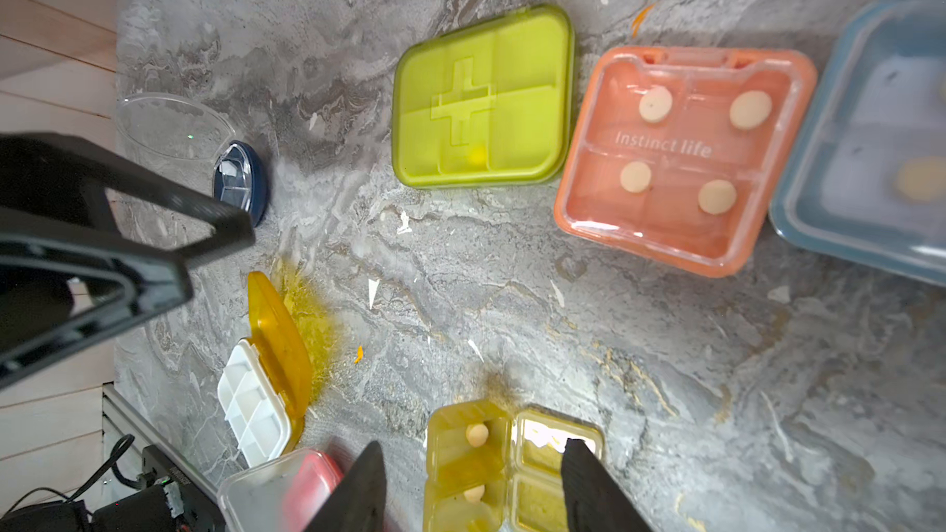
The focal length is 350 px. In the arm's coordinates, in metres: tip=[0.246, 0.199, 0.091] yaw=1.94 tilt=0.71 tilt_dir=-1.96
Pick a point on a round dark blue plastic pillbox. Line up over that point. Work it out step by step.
Round dark blue plastic pillbox: at (240, 182)
Going straight down, the gripper lands at: (572, 380)
Error right in the picture ~ -0.267 m
Error up in the picture ~ 0.111 m
Picture right, in the arm's axes = (cos(yaw), sin(yaw)) = (cos(1.94), sin(1.94)) = (-0.361, 0.933)
Picture up, in the arm's axes = (-sin(yaw), cos(yaw)) = (-0.933, -0.361)
Move = error right * picture right + error up * picture up = -0.267 * (-0.361, 0.933) + 0.111 * (-0.933, -0.361) = (-0.007, -0.289) m
Target = tip + move = (0.246, 0.199) + (-0.007, -0.289) = (0.239, -0.090) m
Length of the move = sqrt((-0.007)**2 + (-0.289)**2) = 0.289 m
Lined up before the move (within 0.02 m)? 0.289 >= 0.02, so no
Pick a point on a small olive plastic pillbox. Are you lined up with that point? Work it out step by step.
Small olive plastic pillbox: at (511, 480)
Going straight down, the gripper lands at: (572, 380)
Error right in the picture ~ -0.029 m
Error up in the picture ~ -0.051 m
Picture right, in the arm's axes = (cos(yaw), sin(yaw)) = (cos(1.94), sin(1.94)) = (-0.361, 0.933)
Picture up, in the arm's axes = (-sin(yaw), cos(yaw)) = (-0.933, -0.361)
Move = error right * picture right + error up * picture up = -0.029 * (-0.361, 0.933) + (-0.051) * (-0.933, -0.361) = (0.058, -0.009) m
Target = tip + move = (0.246, 0.199) + (0.058, -0.009) = (0.304, 0.190) m
Length of the move = sqrt(0.058**2 + (-0.009)**2) = 0.059 m
Lined up (within 0.02 m)? 0.059 >= 0.02, so no
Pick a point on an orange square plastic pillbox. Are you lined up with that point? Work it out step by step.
Orange square plastic pillbox: at (684, 162)
Going straight down, the gripper lands at: (572, 380)
Error right in the picture ~ 0.045 m
Error up in the picture ~ 0.084 m
Picture right, in the arm's axes = (cos(yaw), sin(yaw)) = (cos(1.94), sin(1.94)) = (-0.361, 0.933)
Picture up, in the arm's axes = (-sin(yaw), cos(yaw)) = (-0.933, -0.361)
Move = error right * picture right + error up * picture up = 0.045 * (-0.361, 0.933) + 0.084 * (-0.933, -0.361) = (-0.095, 0.012) m
Target = tip + move = (0.246, 0.199) + (-0.095, 0.012) = (0.151, 0.211) m
Length of the move = sqrt((-0.095)**2 + 0.012**2) = 0.096 m
Lined up (within 0.02 m)? 0.096 >= 0.02, so no
